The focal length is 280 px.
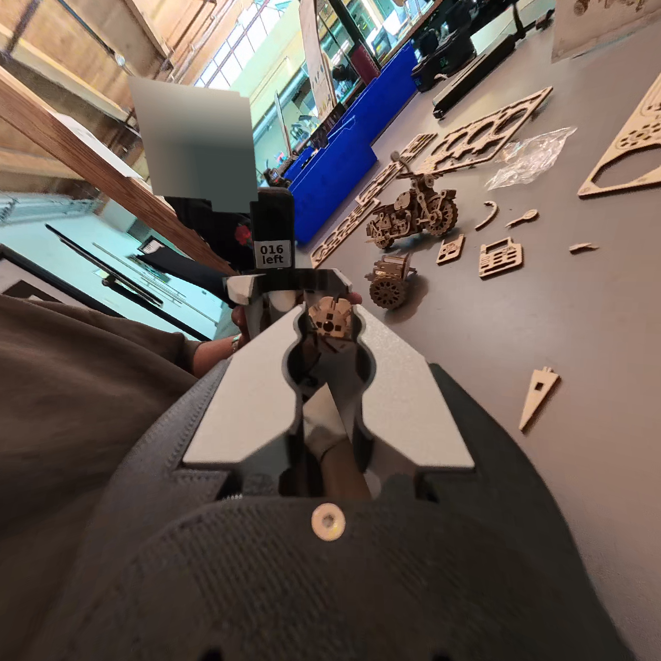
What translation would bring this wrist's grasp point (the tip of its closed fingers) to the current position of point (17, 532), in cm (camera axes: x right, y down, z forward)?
(-17.7, 12.8, 0.4)

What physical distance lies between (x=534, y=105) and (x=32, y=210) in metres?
5.48

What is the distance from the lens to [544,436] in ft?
0.42

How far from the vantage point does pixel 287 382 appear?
84mm

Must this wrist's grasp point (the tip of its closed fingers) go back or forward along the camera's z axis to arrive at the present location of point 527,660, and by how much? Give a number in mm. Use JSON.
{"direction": "back", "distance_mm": 116}

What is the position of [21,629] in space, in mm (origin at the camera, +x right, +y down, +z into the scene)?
(-152, 147, 137)

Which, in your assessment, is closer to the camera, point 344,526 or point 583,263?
point 344,526

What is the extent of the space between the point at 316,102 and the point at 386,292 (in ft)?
4.91

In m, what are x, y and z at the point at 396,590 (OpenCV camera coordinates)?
(0.010, 0.040, 0.042)

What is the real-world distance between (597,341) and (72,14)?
17.050 ft

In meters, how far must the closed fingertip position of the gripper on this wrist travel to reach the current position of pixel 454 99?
0.56

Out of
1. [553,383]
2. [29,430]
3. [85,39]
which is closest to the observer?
[553,383]

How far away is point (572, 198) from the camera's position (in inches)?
7.64

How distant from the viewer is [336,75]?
15.129 feet

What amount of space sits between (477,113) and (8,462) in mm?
613

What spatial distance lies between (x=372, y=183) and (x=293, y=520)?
626 millimetres

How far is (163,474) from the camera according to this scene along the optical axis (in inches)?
2.39

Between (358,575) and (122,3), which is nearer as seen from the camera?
(358,575)

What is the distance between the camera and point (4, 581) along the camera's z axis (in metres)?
0.14

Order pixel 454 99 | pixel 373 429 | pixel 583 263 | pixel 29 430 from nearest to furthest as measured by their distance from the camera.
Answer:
pixel 373 429 < pixel 583 263 < pixel 29 430 < pixel 454 99

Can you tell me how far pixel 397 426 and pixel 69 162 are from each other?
2.27 metres

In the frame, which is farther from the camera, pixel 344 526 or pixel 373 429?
pixel 373 429

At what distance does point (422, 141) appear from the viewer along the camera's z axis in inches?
19.28

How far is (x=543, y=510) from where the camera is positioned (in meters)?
0.06

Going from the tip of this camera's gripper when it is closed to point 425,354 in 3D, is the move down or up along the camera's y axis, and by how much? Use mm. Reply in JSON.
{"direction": "down", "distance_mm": 33}

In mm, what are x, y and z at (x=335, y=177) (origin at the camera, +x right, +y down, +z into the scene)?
(11, -357, 648)

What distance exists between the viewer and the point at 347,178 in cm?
65.9
